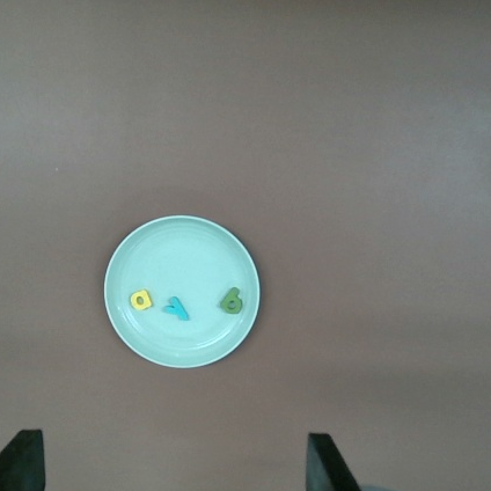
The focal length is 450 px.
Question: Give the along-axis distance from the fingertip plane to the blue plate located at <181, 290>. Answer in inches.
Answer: About 16.9in.

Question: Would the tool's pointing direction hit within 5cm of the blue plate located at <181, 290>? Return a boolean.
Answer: True

